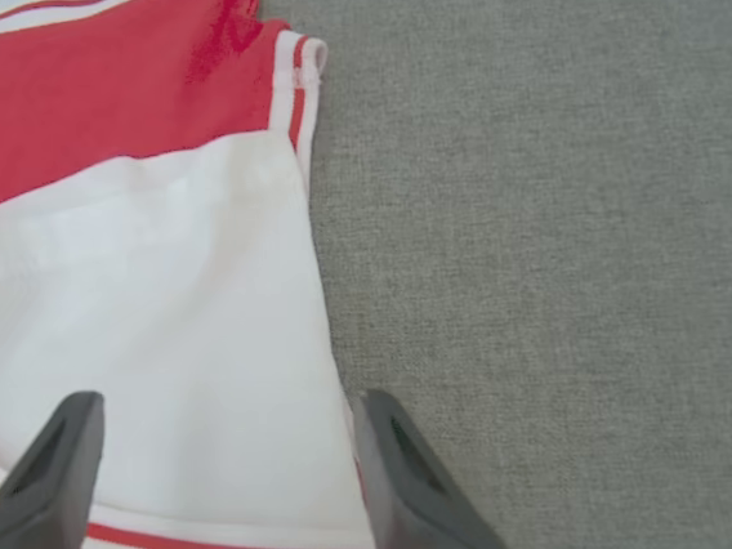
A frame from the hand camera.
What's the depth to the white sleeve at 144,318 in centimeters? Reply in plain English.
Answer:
It's roughly 16.3cm from the lens.
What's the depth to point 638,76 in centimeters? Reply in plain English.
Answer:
It's roughly 20.2cm from the lens.
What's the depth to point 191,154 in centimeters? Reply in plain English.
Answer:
It's roughly 18.2cm from the lens.
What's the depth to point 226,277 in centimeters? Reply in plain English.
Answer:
It's roughly 16.8cm from the lens.
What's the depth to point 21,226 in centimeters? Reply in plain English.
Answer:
It's roughly 17.3cm from the lens.
